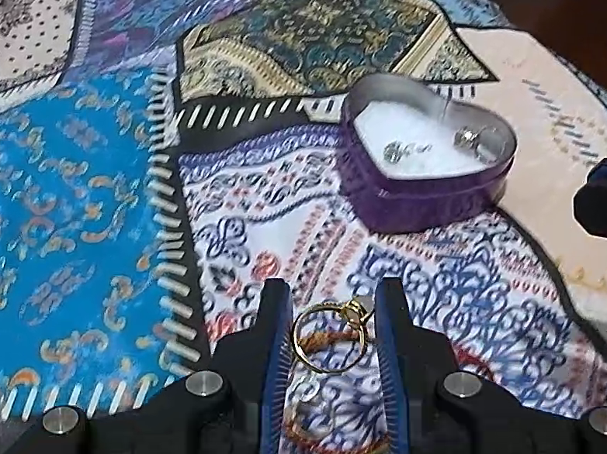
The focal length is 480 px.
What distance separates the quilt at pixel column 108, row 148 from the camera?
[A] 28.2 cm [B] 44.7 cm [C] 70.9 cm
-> [A]
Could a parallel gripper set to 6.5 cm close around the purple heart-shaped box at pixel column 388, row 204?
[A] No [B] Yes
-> [A]
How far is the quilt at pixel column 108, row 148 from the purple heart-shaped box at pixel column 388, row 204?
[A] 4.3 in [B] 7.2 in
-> [B]
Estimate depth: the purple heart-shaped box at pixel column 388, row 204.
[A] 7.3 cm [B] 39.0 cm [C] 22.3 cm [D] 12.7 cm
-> [C]
